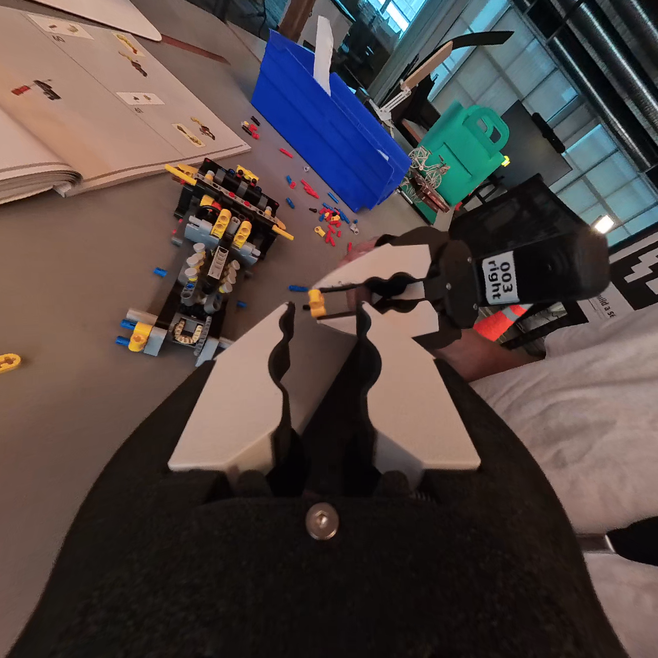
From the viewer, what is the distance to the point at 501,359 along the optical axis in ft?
1.102

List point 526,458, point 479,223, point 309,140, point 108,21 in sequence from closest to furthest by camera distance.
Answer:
point 526,458 → point 108,21 → point 309,140 → point 479,223

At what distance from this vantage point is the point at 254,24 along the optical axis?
3353 millimetres

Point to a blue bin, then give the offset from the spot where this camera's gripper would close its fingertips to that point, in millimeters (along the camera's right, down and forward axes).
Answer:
[327,135], offset (-2, -312, 313)

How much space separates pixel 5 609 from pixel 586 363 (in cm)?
37.3

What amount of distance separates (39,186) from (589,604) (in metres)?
0.302

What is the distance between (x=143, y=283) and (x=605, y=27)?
649.6 centimetres

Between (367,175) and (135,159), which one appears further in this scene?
(367,175)

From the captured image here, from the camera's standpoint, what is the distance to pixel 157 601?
41mm

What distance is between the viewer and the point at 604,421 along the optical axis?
0.195m

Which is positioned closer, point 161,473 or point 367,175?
point 161,473

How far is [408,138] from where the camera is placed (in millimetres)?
2366

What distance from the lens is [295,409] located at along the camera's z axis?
229 mm

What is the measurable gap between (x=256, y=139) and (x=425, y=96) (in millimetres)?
4137

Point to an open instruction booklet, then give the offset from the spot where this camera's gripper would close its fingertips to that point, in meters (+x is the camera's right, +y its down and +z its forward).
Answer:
[107,107], offset (-0.215, -0.200, 0.115)

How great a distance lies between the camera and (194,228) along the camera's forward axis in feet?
0.676

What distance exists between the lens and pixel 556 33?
14.470ft

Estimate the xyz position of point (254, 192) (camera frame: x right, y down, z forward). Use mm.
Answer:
(-82, -151, 304)

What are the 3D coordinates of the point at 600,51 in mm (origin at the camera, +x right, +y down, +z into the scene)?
(3842, -3934, 3910)

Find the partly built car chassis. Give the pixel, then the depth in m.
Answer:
(213,263), 0.195 m

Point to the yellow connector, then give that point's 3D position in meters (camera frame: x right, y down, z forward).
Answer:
(316,298), at (-0.007, -0.017, 0.156)
